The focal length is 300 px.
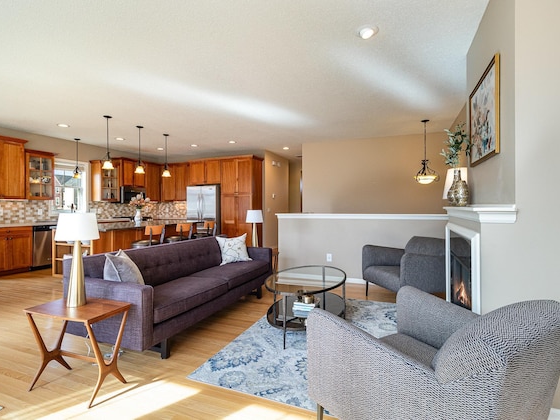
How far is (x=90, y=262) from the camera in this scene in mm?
2536

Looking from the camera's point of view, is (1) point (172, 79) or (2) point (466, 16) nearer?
(2) point (466, 16)

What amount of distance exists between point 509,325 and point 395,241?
3922 millimetres

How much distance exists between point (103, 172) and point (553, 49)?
7760 mm

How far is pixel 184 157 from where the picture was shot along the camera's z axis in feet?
27.4

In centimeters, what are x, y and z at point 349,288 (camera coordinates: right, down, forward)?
(103, 117, 453)

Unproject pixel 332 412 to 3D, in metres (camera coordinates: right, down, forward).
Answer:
(0.24, 0.93, 1.40)

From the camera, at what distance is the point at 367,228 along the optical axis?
4.82 m

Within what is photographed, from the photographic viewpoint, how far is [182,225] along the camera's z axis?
18.7 ft

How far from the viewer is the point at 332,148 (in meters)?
6.69

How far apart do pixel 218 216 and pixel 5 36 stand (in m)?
5.33

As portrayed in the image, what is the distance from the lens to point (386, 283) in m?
3.55

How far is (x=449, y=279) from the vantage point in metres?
2.78

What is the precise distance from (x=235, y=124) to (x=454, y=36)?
3.44 metres

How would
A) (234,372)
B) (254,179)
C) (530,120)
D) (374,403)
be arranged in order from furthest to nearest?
(254,179) → (234,372) → (530,120) → (374,403)

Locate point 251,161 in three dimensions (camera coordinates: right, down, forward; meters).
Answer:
(-0.68, -1.15, 7.16)

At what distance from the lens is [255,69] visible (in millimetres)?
3126

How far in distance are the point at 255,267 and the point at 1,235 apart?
4628 mm

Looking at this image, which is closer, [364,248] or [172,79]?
[172,79]

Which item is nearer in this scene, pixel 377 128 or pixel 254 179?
pixel 377 128

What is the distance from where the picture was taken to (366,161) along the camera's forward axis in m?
6.44

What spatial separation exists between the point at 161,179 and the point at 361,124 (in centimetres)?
566

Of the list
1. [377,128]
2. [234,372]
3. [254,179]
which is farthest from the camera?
[254,179]
